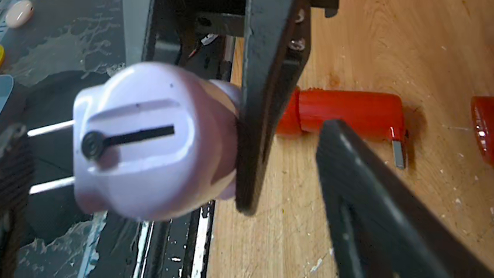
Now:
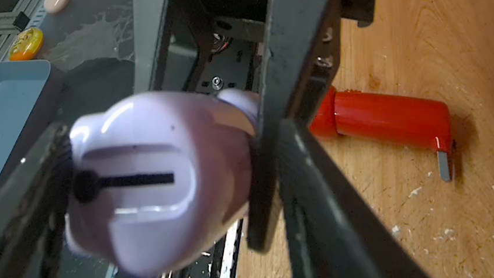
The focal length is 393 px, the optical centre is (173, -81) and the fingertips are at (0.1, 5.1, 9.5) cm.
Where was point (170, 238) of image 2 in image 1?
[172, 179]
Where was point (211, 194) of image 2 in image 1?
[206, 145]
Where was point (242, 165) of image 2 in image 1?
[230, 129]
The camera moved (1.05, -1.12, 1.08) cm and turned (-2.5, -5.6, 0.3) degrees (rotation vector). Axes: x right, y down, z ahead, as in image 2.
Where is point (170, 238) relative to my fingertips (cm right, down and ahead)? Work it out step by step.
Same point in image 1: (172, 179)
Lens distortion: small
With the camera's turn undone = (172, 179) rotated by (2.5, 5.6, -0.3) degrees = (211, 156)
Disparity in y = 156 - 238 = -82 px
Pixels from centre = 156 - (-81) = 237 px
Depth = (focal length * move down - pixels from centre * move ahead) / disparity = (393 * (-1.12) - 237 * 1.08) / (-82) = (-440.16 - 255.96) / (-82) = -696.12 / (-82) = 8.5 cm
Right of the camera: about -0.1 cm
Down from the camera: about 6.4 cm
Offset = (right, down, depth) - fingertips = (-0.1, 6.4, 8.5) - (0.1, 5.1, 9.5) = (-0.2, 1.3, -1.0) cm
Between the fingers? yes
